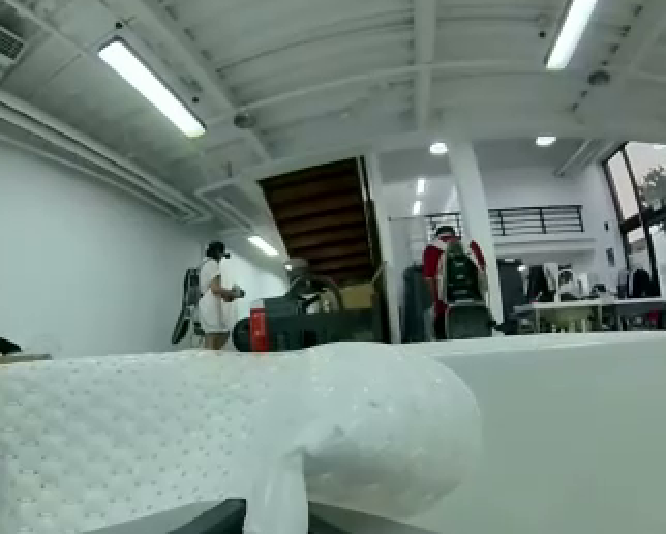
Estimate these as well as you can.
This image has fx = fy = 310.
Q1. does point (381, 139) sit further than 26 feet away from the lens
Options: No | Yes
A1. No

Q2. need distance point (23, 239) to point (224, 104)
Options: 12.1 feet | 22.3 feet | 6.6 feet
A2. 6.6 feet

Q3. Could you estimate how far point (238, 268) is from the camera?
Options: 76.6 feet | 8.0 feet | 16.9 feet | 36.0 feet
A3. 16.9 feet

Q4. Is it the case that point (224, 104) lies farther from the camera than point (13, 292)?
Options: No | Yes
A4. Yes

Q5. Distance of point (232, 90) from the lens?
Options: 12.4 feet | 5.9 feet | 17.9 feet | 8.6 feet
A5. 8.6 feet

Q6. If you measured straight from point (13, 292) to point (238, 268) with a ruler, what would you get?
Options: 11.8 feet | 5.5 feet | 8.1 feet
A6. 11.8 feet

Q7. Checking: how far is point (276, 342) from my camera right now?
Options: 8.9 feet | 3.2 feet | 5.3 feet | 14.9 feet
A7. 8.9 feet

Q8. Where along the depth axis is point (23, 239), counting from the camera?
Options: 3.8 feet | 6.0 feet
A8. 6.0 feet

